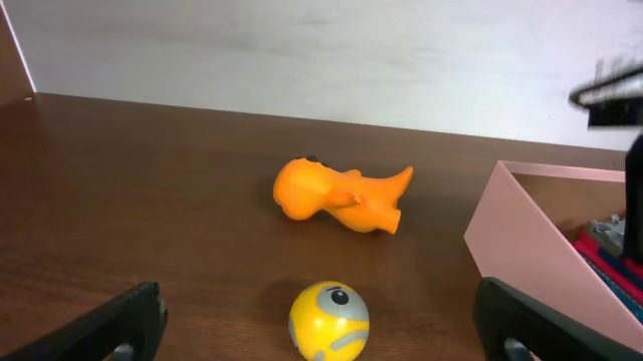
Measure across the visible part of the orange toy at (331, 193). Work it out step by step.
Actual span: about 12.8 cm
Opposite edges: (274, 188), (397, 200)
Apparent span = sqrt((397 - 274)^2 + (200 - 188)^2) = 124 px
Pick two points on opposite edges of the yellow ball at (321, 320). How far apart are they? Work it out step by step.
Actual span: about 5.5 cm
Opposite edges: (289, 320), (368, 320)
Apparent span = 368 - 289 = 79 px
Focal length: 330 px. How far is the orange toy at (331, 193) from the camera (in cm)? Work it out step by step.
Depth = focal length * actual span / apparent span = 330 * 12.8 / 124 = 34.1 cm
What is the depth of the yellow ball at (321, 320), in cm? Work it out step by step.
Depth = focal length * actual span / apparent span = 330 * 5.5 / 79 = 23.0 cm
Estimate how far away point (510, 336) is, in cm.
7.9
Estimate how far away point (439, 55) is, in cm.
55.2
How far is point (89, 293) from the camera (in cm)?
26.9
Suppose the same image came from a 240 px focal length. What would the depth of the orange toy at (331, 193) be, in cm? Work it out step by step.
Depth = focal length * actual span / apparent span = 240 * 12.8 / 124 = 24.8 cm
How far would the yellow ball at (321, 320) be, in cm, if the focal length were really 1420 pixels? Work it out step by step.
Depth = focal length * actual span / apparent span = 1420 * 5.5 / 79 = 98.9 cm
